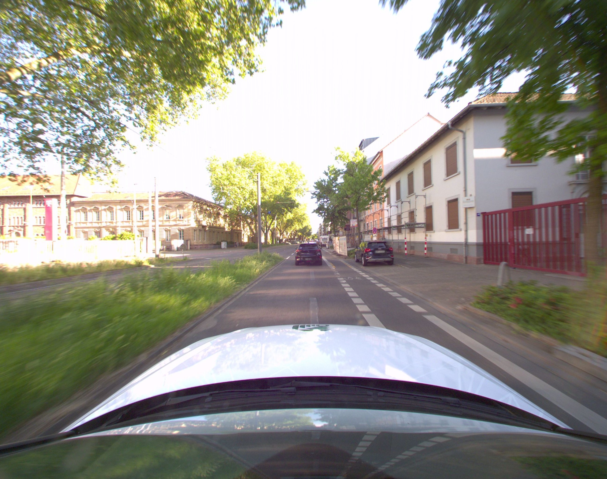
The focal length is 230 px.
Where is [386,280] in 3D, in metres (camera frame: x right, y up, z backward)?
(3.10, -1.63, -8.90)

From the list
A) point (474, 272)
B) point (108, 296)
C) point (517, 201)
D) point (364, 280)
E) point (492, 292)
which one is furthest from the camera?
point (517, 201)

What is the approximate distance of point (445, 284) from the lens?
7597mm

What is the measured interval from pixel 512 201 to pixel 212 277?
14.6 m

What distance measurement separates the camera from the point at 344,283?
26.4ft

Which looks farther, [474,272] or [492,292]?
[474,272]

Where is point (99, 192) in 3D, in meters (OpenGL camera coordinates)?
(-46.28, 9.99, -50.54)

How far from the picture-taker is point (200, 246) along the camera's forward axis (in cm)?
4872

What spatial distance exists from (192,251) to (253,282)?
1482 inches

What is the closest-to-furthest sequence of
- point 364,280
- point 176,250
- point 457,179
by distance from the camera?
point 364,280 < point 457,179 < point 176,250

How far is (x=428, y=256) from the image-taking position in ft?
54.0

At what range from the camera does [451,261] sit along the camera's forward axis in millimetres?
13281

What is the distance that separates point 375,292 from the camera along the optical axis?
6.67 m

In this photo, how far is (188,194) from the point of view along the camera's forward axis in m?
53.3

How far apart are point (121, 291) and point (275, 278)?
5.13m

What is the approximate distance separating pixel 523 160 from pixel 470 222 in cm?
914

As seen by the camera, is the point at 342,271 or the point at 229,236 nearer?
the point at 342,271

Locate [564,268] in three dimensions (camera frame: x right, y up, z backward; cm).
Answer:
(1092, -128, -968)

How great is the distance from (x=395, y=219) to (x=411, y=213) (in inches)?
150

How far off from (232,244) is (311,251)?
51.6 meters

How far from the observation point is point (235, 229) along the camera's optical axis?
68.6 metres

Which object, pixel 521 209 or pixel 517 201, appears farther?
pixel 517 201

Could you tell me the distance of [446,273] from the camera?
9.64m
